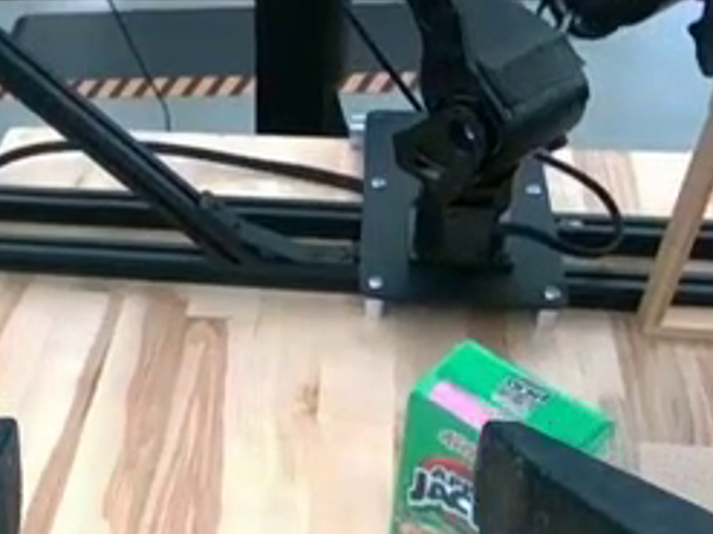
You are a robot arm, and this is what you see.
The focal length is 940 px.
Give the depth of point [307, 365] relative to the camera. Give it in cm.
59.6 cm

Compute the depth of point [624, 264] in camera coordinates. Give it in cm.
67.2 cm

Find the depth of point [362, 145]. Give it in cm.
79.4 cm

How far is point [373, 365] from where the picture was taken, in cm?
60.0 cm

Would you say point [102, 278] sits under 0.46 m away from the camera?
No

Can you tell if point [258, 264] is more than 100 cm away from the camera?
No

